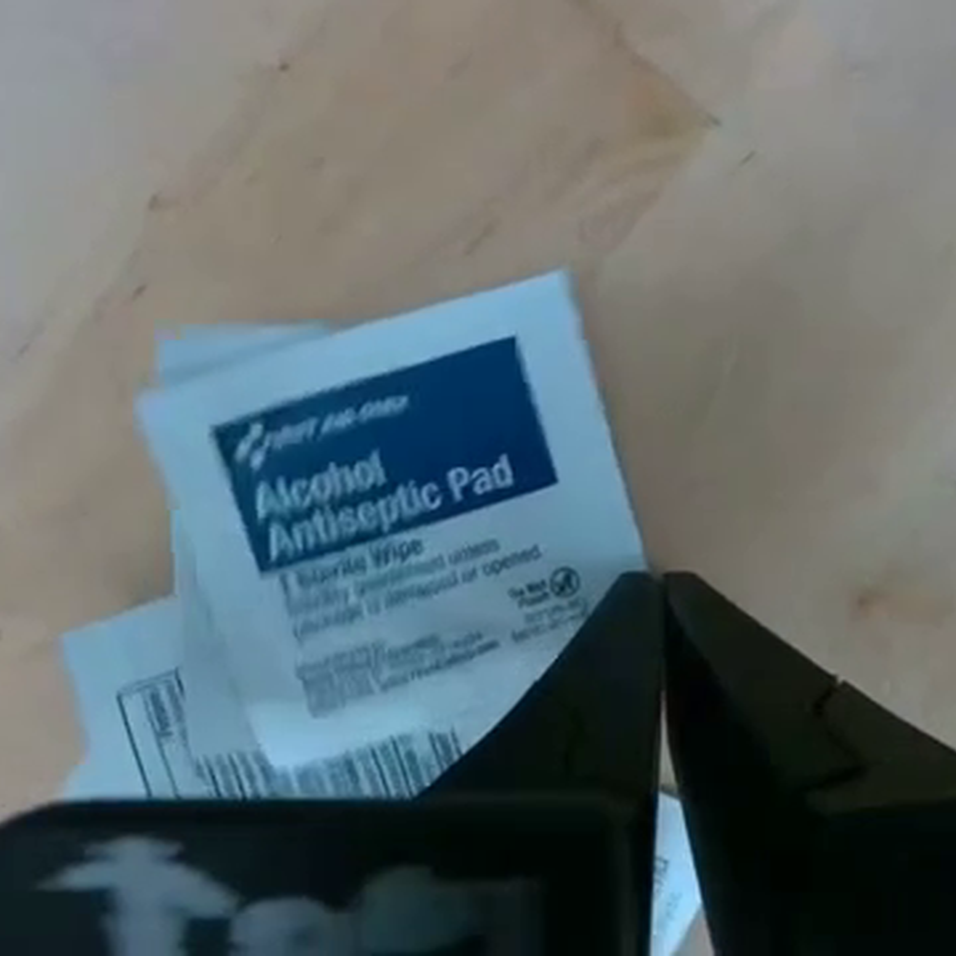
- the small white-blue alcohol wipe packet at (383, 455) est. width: 0.054 metres
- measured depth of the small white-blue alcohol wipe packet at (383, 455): 0.106 metres
